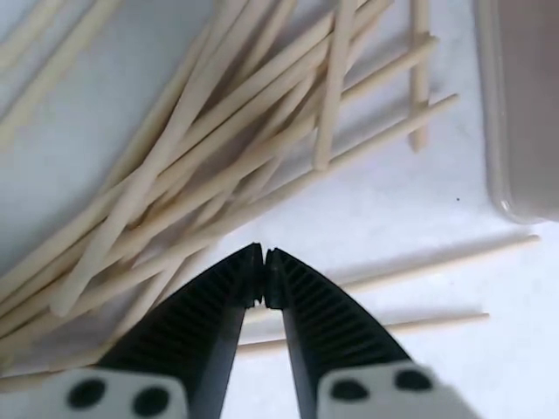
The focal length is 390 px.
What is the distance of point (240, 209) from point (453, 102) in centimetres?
9.0

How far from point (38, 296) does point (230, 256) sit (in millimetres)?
65

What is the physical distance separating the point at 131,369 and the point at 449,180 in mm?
132

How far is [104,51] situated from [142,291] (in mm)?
82

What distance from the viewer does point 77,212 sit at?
13.5cm

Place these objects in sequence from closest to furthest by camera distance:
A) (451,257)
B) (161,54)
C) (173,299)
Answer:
(173,299) → (161,54) → (451,257)

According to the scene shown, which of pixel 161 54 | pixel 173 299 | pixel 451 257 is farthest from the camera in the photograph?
pixel 451 257

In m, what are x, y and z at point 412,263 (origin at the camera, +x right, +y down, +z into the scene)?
(0.051, 0.022, 0.162)

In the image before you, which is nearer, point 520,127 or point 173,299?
point 173,299

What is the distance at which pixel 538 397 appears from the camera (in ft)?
0.610

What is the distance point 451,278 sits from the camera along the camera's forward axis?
6.58 inches

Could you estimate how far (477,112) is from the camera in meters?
0.156

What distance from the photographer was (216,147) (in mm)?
134

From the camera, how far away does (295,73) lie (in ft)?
0.439

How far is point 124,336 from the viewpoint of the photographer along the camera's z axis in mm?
92

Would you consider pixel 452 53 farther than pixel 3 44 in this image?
Yes

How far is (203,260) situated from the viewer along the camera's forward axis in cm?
14.6

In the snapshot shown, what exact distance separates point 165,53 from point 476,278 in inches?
5.94

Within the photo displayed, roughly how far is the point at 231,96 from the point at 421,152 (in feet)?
0.251

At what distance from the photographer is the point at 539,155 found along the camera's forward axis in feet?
0.460

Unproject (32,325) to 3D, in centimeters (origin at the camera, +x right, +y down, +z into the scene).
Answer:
(-8.4, 3.8, 13.0)

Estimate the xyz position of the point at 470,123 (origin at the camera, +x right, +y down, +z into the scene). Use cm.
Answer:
(7.2, -3.4, 15.7)
